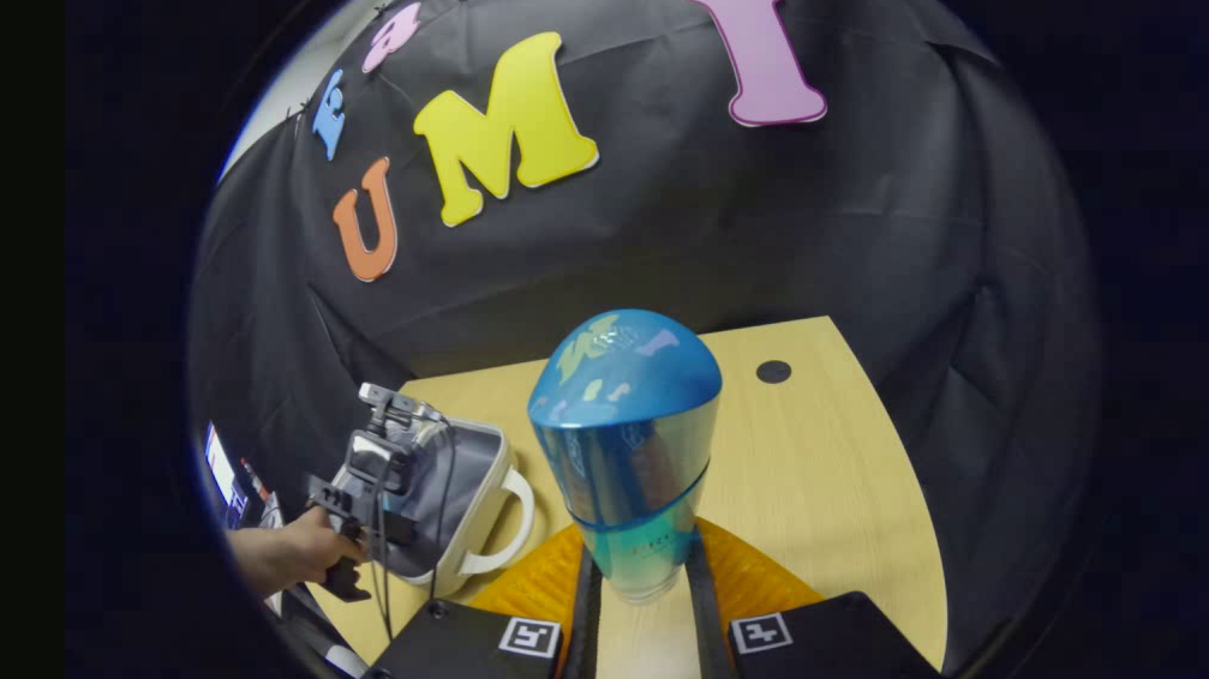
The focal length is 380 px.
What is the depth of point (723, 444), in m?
0.474
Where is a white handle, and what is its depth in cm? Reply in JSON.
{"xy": [478, 563], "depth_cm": 34.7}
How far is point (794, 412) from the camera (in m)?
0.485
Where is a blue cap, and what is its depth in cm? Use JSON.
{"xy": [627, 389], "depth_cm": 6.8}
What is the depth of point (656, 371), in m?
0.072
